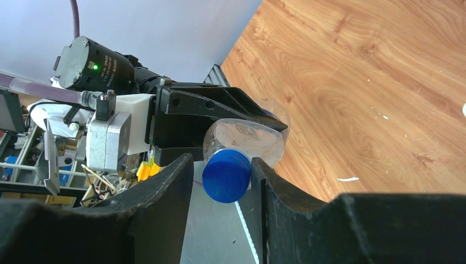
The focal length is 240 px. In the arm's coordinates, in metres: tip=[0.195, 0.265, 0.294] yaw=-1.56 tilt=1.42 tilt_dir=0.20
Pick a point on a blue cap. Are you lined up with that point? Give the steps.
Blue cap: at (226, 176)
Where the gripper would land if it went straight down: (391, 203)
Offset right in the image ~ 0.008 m, after correcting for the viewing angle (in raw pixels, the point is left of the landing spot)
Offset up in the image ~ -0.012 m, after correcting for the viewing angle (in raw pixels, the point is above the landing spot)
Image right, in the arm's axes = (cos(yaw), sin(yaw)) = (cos(-1.56), sin(-1.56)) = (0.011, -1.000)
Image up, in the arm's axes = (-sin(yaw), cos(yaw)) = (1.000, 0.011)
Move = offset right * image right + offset up * image up = 0.008 * (0.011, -1.000) + (-0.012) * (1.000, 0.011) = (-0.012, -0.008) m
Goal = tip + move = (0.195, 0.265) + (-0.012, -0.008) = (0.183, 0.257) m
Distance to move = sqrt((-0.012)**2 + (-0.008)**2) = 0.014 m
Lined up (within 0.02 m)? 0.014 < 0.02, so yes
